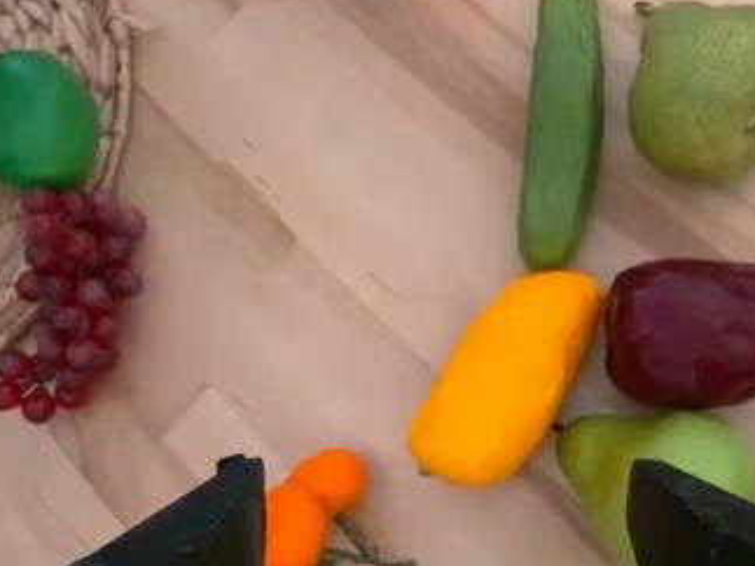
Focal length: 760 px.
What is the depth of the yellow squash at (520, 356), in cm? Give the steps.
Actual span ≈ 11.2 cm
Endpoints: (448, 481), (570, 273)
Apparent span = sqrt((570 - 448)^2 + (481 - 273)^2) = 241 px
Distance = focal length * actual span / apparent span = 760 * 11.2 / 241 = 35.3 cm
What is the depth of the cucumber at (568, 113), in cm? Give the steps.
Actual span ≈ 3.5 cm
Endpoints: (530, 110), (602, 116)
Apparent span = sqrt((602 - 530)^2 + (116 - 110)^2) = 72 px
Distance = focal length * actual span / apparent span = 760 * 3.5 / 72 = 36.9 cm
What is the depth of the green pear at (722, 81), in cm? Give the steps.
Actual span ≈ 7.4 cm
Endpoints: (719, 180), (726, 4)
Apparent span = sqrt((726 - 719)^2 + (180 - 4)^2) = 176 px
Distance = focal length * actual span / apparent span = 760 * 7.4 / 176 = 32.0 cm
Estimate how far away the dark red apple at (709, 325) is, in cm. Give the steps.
Actual span ≈ 6.2 cm
Endpoints: (709, 260), (709, 405)
Apparent span = 405 - 260 = 145 px
Distance = focal length * actual span / apparent span = 760 * 6.2 / 145 = 32.5 cm
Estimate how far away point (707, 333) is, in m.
0.310
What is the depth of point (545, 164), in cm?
36.6
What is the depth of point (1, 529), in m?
0.446
